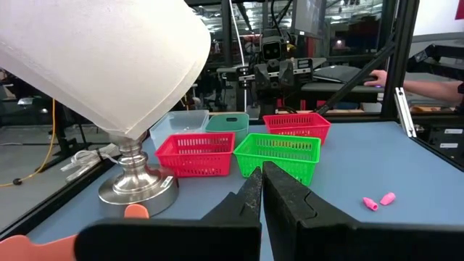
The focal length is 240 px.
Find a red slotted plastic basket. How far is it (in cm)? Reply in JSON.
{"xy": [196, 154], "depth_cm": 44.7}
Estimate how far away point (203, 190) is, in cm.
41.6
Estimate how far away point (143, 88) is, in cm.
25.0
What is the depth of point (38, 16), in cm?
19.7
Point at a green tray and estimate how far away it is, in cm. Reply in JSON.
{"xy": [292, 151], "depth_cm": 50.0}
